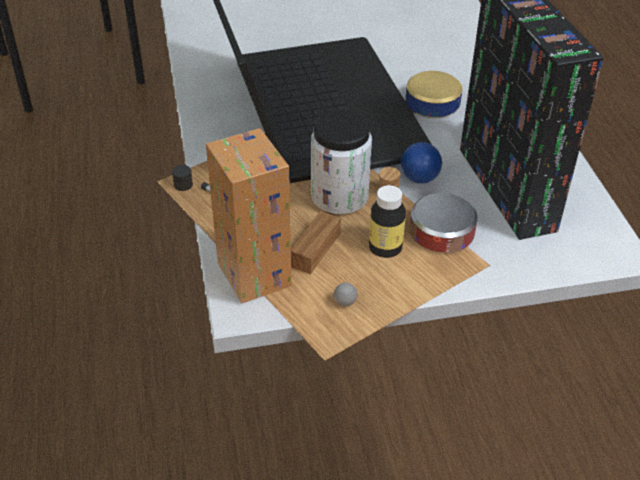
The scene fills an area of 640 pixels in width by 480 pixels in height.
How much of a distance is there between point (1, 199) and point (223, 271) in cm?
170.2

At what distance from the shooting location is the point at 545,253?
1144mm

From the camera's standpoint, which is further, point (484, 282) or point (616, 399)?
point (616, 399)

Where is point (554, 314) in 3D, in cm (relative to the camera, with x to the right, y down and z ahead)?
(60.0, 19.1, 229.0)

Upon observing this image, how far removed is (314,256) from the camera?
3.614 feet

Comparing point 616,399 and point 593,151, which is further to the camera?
point 593,151

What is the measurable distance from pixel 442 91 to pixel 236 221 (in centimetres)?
49.9

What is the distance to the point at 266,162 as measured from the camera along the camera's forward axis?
97.0 cm

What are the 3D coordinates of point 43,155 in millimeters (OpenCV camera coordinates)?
(-850, -260, 2751)

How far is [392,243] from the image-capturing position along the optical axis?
1118 millimetres

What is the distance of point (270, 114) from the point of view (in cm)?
133.7

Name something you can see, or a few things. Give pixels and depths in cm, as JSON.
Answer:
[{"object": "box", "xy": [528, 110], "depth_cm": 106.6}, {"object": "can", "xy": [443, 223], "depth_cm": 113.0}]

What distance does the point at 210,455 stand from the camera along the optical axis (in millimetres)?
1980

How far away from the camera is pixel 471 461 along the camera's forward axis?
6.474 feet

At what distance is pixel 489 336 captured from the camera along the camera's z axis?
223.5 cm

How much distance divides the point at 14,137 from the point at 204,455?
1.355m

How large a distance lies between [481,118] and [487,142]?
34 mm

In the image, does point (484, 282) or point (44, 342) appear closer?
point (484, 282)
